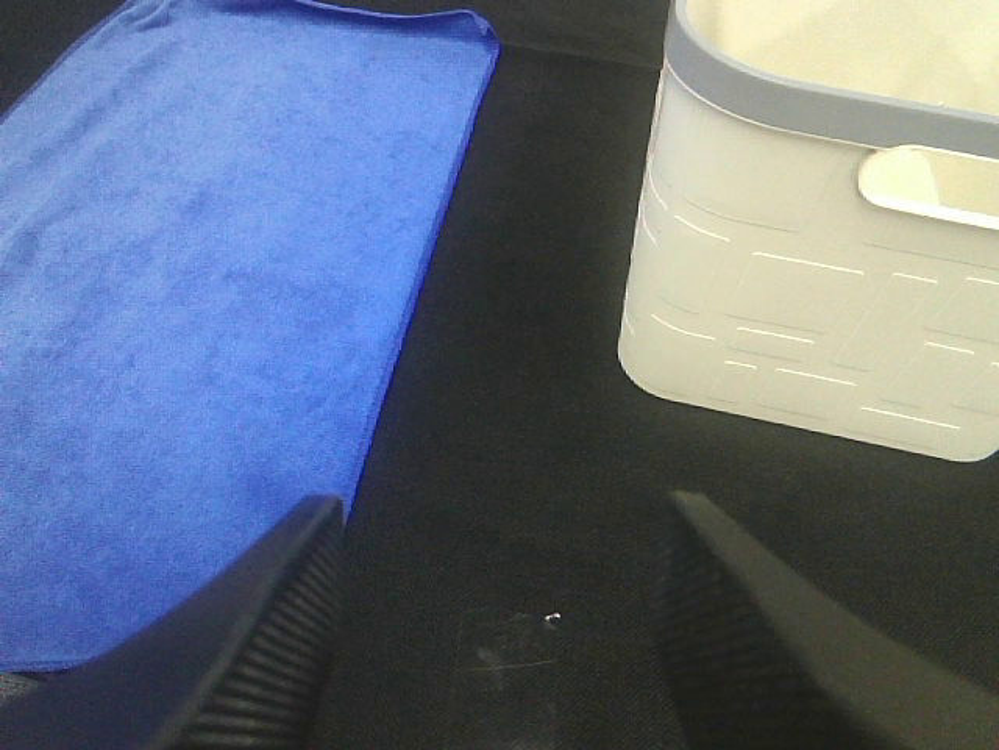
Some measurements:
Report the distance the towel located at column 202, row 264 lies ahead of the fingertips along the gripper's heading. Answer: ~0.370 m.
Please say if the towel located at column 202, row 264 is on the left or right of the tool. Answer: Left.
